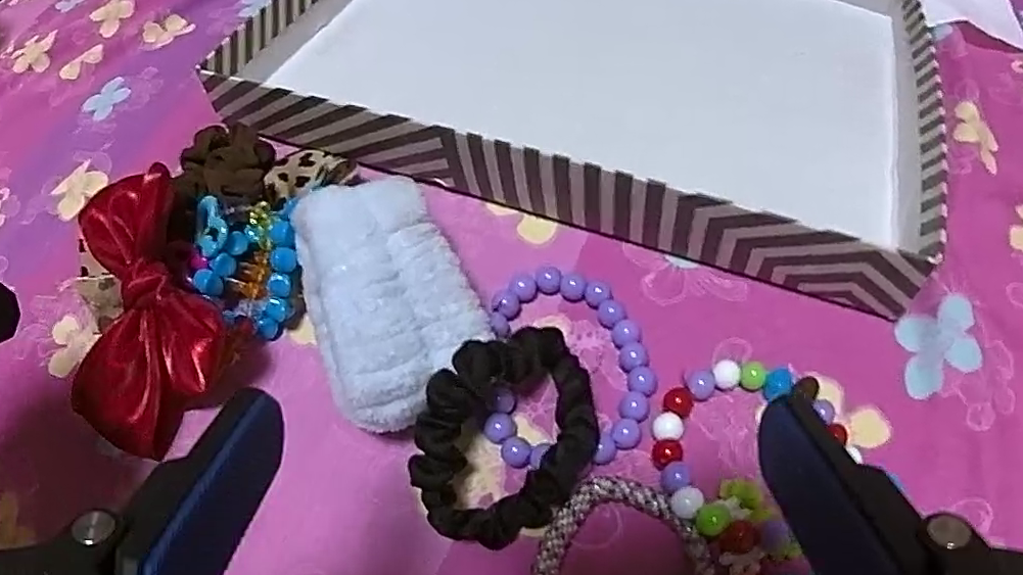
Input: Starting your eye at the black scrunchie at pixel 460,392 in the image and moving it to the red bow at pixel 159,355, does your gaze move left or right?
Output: left
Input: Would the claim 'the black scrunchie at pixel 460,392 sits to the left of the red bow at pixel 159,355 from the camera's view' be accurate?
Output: no
